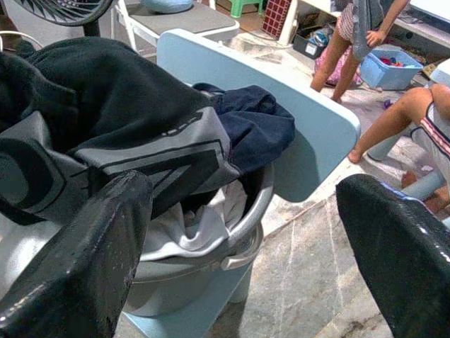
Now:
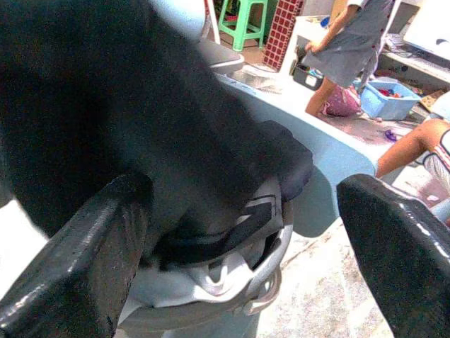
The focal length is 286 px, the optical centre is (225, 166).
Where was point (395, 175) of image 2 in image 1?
[390, 145]
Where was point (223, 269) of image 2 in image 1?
[199, 227]
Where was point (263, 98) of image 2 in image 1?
[248, 63]
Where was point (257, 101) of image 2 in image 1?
[242, 66]
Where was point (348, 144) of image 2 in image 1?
[331, 109]
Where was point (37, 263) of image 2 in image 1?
on the gripper
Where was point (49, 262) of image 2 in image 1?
on the gripper
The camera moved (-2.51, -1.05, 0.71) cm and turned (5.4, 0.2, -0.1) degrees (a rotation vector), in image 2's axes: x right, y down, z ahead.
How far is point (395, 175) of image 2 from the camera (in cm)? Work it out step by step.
Same point in image 1: (390, 145)
Lens distortion: small
With the camera's turn undone = (390, 145) rotated by (-5.4, -0.2, 0.1) degrees = (388, 172)
Parallax in x = 388 - 395 = -7 px, too small to triangulate
Estimated depth ~ 123.7 cm
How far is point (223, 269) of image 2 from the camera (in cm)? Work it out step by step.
Same point in image 1: (199, 227)
Lens distortion: small
With the camera's turn undone = (199, 227) rotated by (-5.4, -0.2, 0.1) degrees = (197, 256)
Parallax in x = 197 - 223 = -26 px
Pixels from centre = 197 - 225 = -28 px
Depth = (focal length * move right - pixels from centre * move ahead) / parallax = (286 * (-2.51) - (-28) * 0.71) / (-26) = (-717.86 - (-19.88)) / (-26) = -697.98 / (-26) = 26.8 cm
